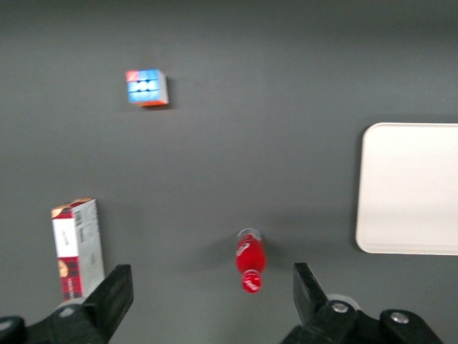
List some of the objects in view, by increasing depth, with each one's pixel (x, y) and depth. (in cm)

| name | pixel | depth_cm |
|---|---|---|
| red bottle | [250, 260] | 44.5 |
| rubik's cube | [148, 87] | 50.4 |
| red and white box | [75, 224] | 52.0 |
| white tray | [408, 198] | 55.8 |

